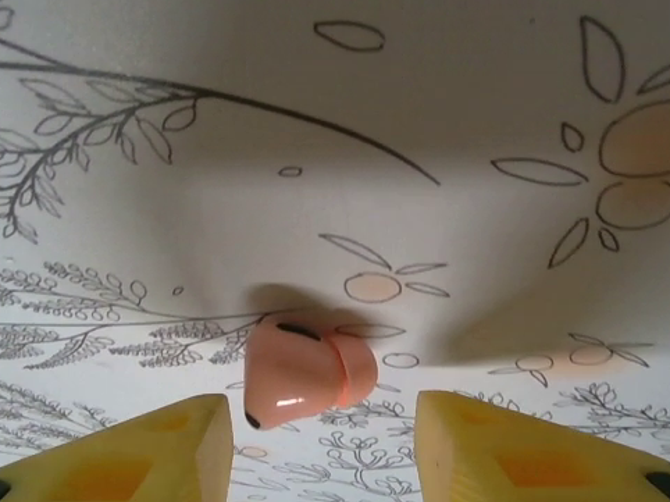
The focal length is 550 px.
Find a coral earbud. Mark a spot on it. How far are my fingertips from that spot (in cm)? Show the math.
Where the fingertips would meet: pixel (323, 416), depth ≈ 9.3 cm
Coral earbud: pixel (305, 370), depth ≈ 8.3 cm
Forward = object depth - fingertip depth = 8.3 - 9.3 = -1.0 cm
Right of the fingertips ≈ -0.3 cm
Down from the fingertips ≈ -1.1 cm
Straight-line distance = sqrt(forward^2 + right^2 + down^2) = sqrt((-1.0)^2 + (-0.3)^2 + (-1.1)^2) = 1.5 cm
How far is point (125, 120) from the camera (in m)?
0.063
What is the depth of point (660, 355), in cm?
8.8
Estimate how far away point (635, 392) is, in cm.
9.9
